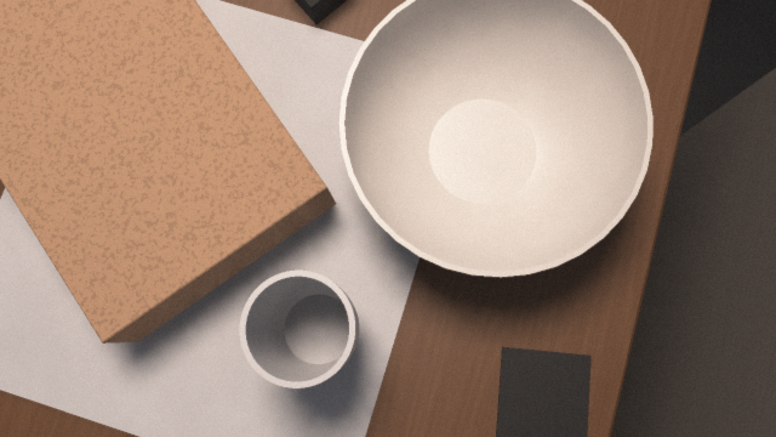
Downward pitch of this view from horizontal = 81 degrees
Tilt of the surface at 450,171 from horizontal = 0 degrees
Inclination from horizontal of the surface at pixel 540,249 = 63 degrees
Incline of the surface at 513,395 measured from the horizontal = 0 degrees
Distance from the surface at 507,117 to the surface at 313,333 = 18.9 centimeters
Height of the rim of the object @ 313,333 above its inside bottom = 8.7 centimeters
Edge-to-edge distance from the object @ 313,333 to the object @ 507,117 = 4.0 centimeters
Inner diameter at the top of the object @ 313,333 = 5.3 centimeters
